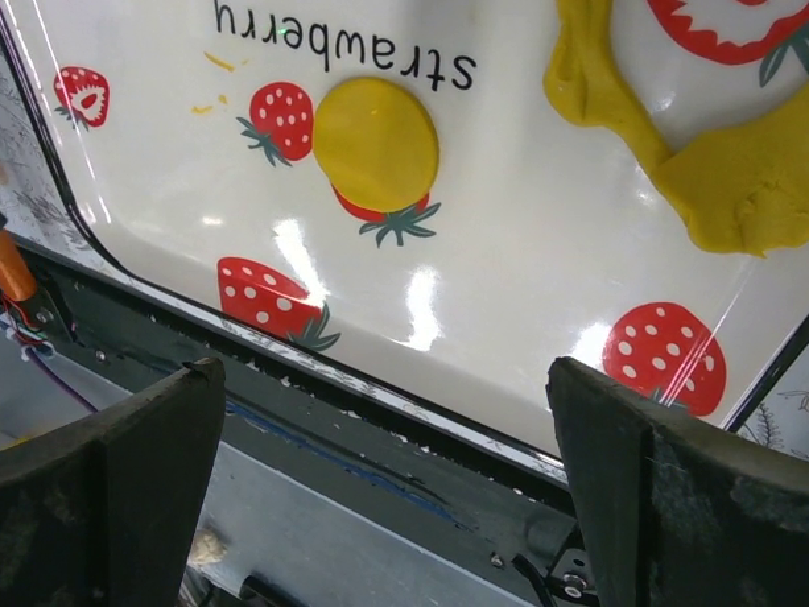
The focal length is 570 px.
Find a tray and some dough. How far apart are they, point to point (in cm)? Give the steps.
Tray: pixel (537, 267), depth ≈ 22.1 cm
Dough: pixel (374, 128), depth ≈ 21.4 cm
Offset in the image plane ≈ 8.1 cm
Depth offset = 22.1 − 21.4 = 0.7 cm
Total distance = √(offset in the image plane² + depth offset²) = √(8.1² + 0.7²) = 8.1 cm
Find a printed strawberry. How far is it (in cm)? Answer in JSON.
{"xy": [265, 302], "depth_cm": 32.0}
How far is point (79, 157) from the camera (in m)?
0.32
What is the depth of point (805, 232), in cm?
15.9
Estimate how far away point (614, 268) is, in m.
0.20
